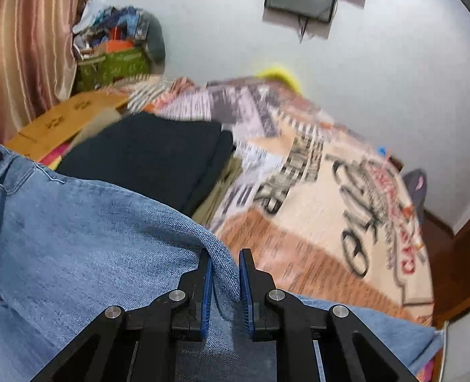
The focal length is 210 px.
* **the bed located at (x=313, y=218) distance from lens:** 24.1 cm
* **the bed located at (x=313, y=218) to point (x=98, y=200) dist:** 23.5 cm
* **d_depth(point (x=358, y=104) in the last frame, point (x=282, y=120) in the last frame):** 61.8 cm
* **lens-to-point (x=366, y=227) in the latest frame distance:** 24.9 cm
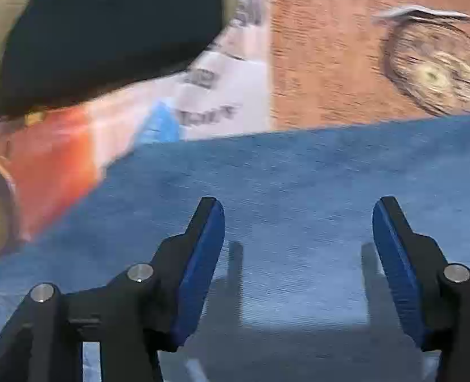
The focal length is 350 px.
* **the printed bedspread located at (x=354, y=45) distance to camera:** 24.9 cm
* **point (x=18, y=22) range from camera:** 28.9 cm
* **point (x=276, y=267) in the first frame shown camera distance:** 19.9 cm
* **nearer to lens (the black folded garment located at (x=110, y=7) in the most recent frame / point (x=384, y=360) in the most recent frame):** point (x=384, y=360) in the most recent frame
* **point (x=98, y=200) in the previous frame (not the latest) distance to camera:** 15.6 cm
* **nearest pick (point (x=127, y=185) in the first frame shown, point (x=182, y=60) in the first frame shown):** point (x=127, y=185) in the first frame shown
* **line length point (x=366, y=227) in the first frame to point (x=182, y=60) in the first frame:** 156.7 cm
